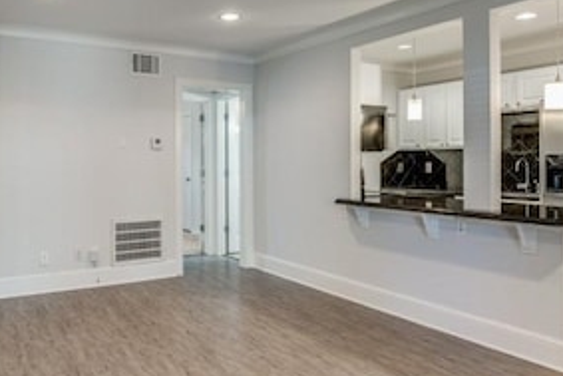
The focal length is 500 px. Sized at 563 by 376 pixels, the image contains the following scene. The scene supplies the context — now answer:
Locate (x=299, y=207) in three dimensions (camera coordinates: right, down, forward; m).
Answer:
(0.14, 0.19, 5.29)

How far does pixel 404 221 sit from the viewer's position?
4.32 metres

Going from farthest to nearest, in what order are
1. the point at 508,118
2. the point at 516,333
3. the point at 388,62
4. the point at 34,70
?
the point at 388,62 > the point at 508,118 > the point at 34,70 > the point at 516,333

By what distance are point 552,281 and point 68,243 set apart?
3.93m

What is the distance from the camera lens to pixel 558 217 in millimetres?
3421

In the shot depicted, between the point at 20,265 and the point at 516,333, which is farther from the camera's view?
the point at 20,265

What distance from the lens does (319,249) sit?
5087mm

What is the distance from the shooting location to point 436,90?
251 inches

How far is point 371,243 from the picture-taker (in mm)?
4593

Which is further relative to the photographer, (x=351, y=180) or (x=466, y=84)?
(x=351, y=180)

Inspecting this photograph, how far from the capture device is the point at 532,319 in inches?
140

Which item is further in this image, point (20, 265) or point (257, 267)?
point (257, 267)

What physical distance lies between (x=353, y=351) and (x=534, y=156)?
2.94m

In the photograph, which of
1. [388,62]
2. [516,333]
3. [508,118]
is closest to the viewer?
[516,333]

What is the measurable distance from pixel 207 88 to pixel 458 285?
3335 mm

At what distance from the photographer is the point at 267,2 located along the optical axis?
3858 mm

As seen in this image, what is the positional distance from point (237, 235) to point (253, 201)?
3.63ft

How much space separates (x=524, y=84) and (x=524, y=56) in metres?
0.54

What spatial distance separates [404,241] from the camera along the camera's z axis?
14.2ft

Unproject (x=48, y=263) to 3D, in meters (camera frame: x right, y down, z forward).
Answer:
(-2.26, 0.72, 4.53)

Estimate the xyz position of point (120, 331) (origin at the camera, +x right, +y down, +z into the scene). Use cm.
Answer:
(-123, 107, 364)

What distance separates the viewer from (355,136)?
4.71 meters

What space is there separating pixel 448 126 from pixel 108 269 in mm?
4262
